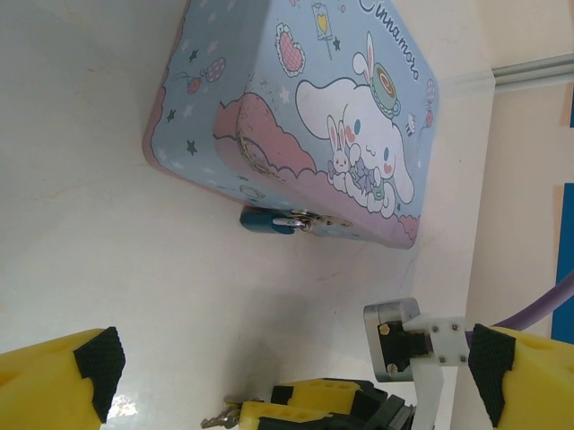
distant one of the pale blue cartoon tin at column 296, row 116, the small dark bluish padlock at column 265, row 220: The small dark bluish padlock.
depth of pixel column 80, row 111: 15 cm.
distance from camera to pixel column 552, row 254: 63 cm.
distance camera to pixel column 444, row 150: 51 cm.
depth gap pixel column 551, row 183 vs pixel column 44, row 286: 52 cm.
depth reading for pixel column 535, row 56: 69 cm.
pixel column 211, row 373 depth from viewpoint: 21 cm.
